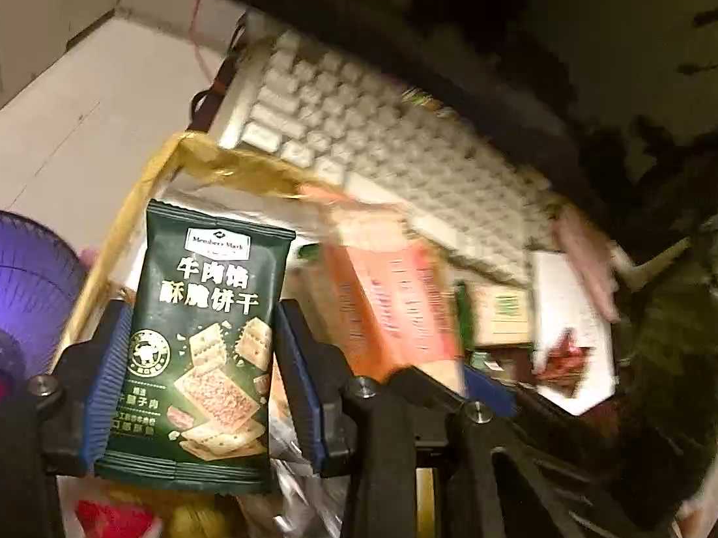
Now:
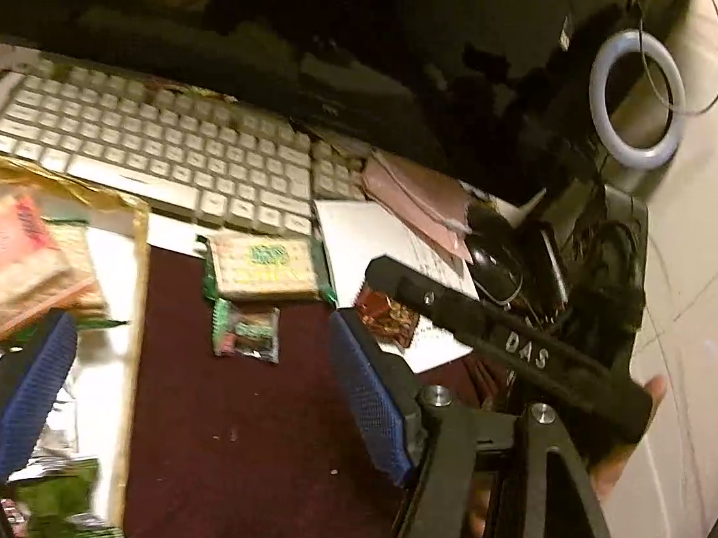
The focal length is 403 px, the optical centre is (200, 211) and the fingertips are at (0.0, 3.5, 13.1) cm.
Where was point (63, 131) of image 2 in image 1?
[331, 136]
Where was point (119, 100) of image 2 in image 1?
[377, 106]
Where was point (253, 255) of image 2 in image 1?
[498, 305]
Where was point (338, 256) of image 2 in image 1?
[545, 310]
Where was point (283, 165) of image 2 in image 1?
[506, 208]
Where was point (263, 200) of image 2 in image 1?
[495, 245]
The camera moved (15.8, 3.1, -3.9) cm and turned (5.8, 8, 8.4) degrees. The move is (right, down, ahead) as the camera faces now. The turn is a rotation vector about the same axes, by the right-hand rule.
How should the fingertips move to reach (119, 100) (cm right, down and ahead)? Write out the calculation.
Match in image 1: (377, 106)
Lens distortion: too large to triangulate
Depth by eye ≈ 34.7 cm
Right of the camera ≈ -7.3 cm
Down from the camera ≈ -10.0 cm
Offset = (right, down, depth) - fingertips = (-7.3, -10.0, 34.7) - (0.0, 3.5, 13.1) = (-7.3, -13.5, 21.6) cm
If I closed now, would that point be between the fingertips? no
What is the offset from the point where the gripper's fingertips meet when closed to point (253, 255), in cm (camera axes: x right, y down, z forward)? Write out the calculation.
Match in image 1: (498, 305)
Lens distortion: too large to triangulate
Depth by eye ≈ 29.3 cm
Right of the camera = (x - centre x) · depth / focal length = (253 - 200) · 29.3 / 403 = 3.9 cm
Down from the camera = (y - centre y) · depth / focal length = (255 - 211) · 29.3 / 403 = 3.2 cm
Offset = (right, down, depth) - fingertips = (3.9, 3.2, 29.3) - (0.0, 3.5, 13.1) = (3.9, -0.3, 16.2) cm
If I closed now, would that point be between the fingertips? no
